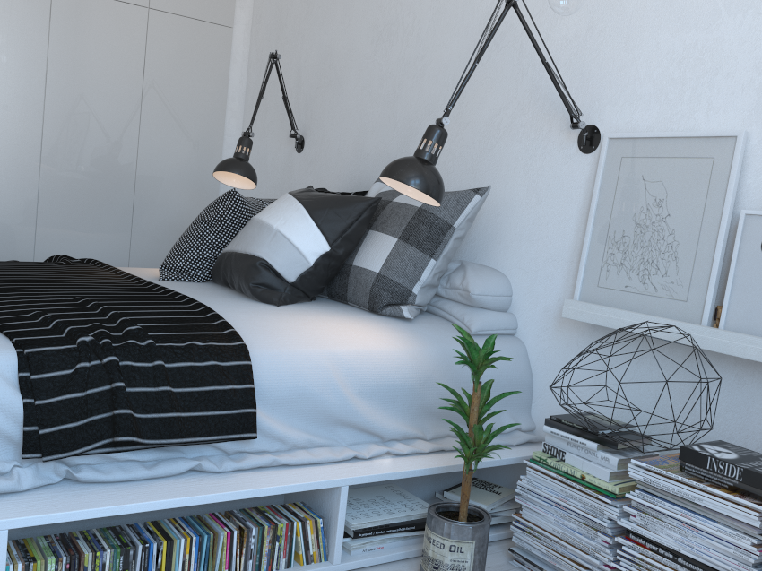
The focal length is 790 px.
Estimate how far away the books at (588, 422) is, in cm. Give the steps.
Opposite edges: (550, 417), (635, 430)
Real span ≈ 24.2 cm
Span in the image = √((635 − 550)² + (430 − 417)²) = 86 px
Depth = focal length × real span / span in the image = 790 × 24.2 / 86 = 222.3 cm
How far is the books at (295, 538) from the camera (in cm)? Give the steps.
Opposite edges: (281, 505), (301, 565)
Real span ≈ 16.8 cm
Span in the image = √((301 − 281)² + (565 − 505)²) = 63 px
Depth = focal length × real span / span in the image = 790 × 16.8 / 63 = 210.7 cm
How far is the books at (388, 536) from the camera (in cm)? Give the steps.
Opposite edges: (343, 540), (422, 535)
Real span ≈ 23.5 cm
Span in the image = √((422 − 343)² + (540 − 535)²) = 79 px
Depth = focal length × real span / span in the image = 790 × 23.5 / 79 = 235.0 cm
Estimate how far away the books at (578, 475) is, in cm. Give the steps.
Opposite edges: (531, 458), (633, 489)
Real span ≈ 29.5 cm
Span in the image = √((633 − 531)² + (489 − 458)²) = 107 px
Depth = focal length × real span / span in the image = 790 × 29.5 / 107 = 217.8 cm
